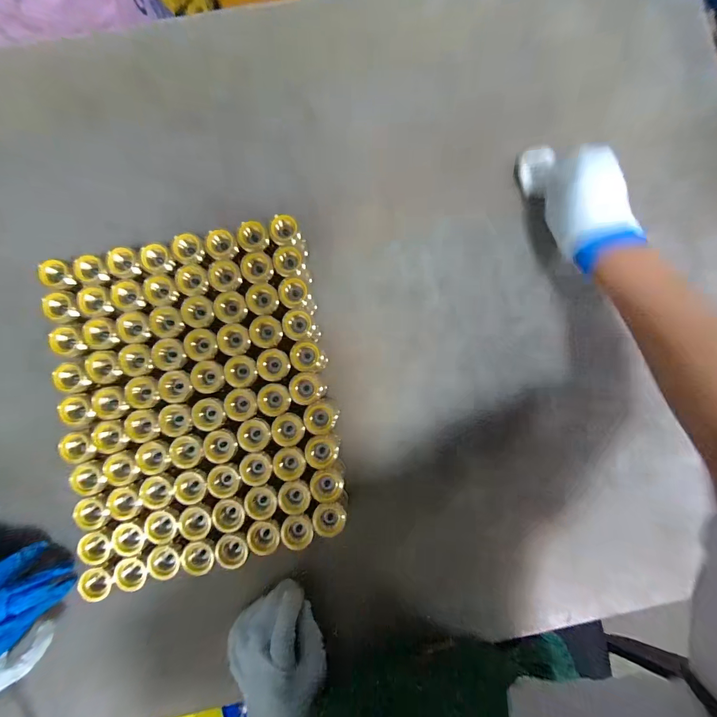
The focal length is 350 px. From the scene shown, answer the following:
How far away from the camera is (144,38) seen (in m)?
0.332

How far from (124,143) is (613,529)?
0.677 metres

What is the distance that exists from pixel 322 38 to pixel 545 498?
562mm

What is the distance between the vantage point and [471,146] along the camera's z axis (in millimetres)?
400

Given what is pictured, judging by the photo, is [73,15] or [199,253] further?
[73,15]

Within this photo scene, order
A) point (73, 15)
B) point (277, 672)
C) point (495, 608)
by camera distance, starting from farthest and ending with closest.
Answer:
point (73, 15) > point (495, 608) > point (277, 672)

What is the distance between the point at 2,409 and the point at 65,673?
1.004ft

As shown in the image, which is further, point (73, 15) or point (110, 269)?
point (73, 15)

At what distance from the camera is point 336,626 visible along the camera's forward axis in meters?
0.350

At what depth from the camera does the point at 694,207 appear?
1.248ft

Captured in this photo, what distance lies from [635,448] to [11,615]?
64.4 cm

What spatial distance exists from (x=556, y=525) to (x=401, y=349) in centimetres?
26.9

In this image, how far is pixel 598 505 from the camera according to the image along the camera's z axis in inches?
15.61

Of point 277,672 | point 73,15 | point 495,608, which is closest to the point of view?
point 277,672

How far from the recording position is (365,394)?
394 millimetres

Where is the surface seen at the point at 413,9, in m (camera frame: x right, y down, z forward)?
(0.063, -0.399, 0.394)

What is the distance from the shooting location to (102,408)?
336 mm

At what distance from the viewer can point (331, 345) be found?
15.51 inches

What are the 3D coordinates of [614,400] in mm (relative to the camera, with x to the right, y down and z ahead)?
(285, 46, 384)

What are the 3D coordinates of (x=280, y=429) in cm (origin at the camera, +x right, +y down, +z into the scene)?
(-7.6, 7.0, 33.7)

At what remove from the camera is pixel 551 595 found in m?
0.378

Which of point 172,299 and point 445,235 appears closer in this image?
point 172,299

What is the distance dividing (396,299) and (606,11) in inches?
16.20
